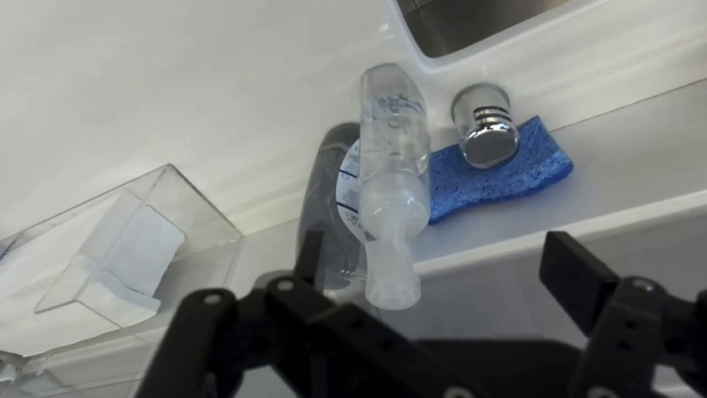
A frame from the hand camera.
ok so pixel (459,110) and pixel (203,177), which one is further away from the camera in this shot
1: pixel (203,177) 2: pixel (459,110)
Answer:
1
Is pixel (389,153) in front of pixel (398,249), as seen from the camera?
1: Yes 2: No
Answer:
2
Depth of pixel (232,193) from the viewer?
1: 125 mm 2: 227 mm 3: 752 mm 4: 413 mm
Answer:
4
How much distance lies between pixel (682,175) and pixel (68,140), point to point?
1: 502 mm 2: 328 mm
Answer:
1
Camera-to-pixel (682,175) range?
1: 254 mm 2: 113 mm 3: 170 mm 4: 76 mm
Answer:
1
